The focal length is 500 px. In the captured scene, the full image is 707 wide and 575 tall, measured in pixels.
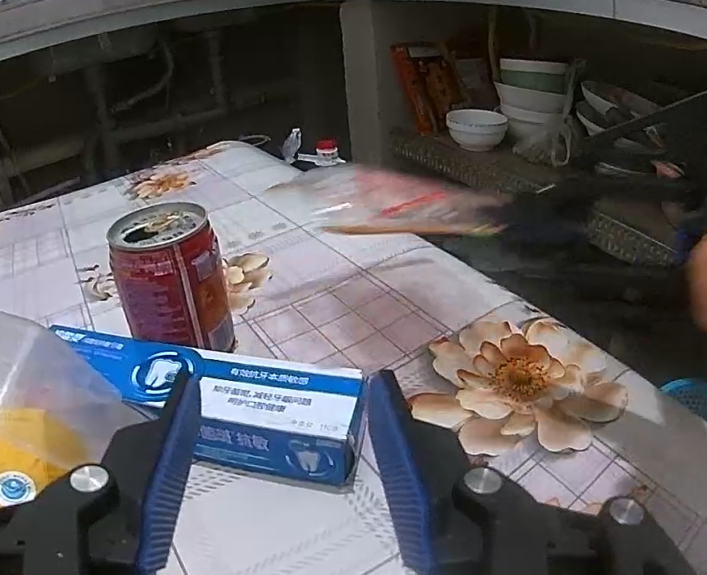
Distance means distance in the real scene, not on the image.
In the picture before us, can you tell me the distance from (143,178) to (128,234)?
38.6cm

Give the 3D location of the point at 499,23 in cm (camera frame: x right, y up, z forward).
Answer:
(37.6, 62.6, 104.4)

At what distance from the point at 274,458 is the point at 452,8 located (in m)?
1.088

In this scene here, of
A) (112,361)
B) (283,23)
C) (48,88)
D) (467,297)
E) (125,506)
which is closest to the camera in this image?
(125,506)

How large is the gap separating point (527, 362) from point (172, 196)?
41.8 cm

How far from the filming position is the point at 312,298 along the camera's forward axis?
344mm

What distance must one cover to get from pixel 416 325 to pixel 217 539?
178mm

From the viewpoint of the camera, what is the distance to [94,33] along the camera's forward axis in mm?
834

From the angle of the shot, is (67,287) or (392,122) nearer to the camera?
(67,287)

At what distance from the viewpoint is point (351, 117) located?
111.4 cm

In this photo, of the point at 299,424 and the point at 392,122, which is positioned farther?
the point at 392,122

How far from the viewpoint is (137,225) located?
25.4 cm

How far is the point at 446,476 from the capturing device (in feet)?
0.278

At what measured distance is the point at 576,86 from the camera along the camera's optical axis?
0.815m

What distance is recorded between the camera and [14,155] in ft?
3.807

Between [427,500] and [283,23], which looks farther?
[283,23]

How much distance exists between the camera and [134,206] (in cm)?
50.4

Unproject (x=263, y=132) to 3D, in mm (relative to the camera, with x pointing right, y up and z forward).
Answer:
(-266, 473, 1441)

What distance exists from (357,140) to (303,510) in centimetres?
103.2

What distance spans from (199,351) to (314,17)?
1.337 meters

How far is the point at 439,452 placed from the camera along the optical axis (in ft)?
0.299

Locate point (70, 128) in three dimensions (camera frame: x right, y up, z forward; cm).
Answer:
(-78.8, 45.1, 118.1)

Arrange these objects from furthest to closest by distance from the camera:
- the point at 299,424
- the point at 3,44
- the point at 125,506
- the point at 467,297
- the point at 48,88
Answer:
the point at 48,88, the point at 3,44, the point at 467,297, the point at 299,424, the point at 125,506
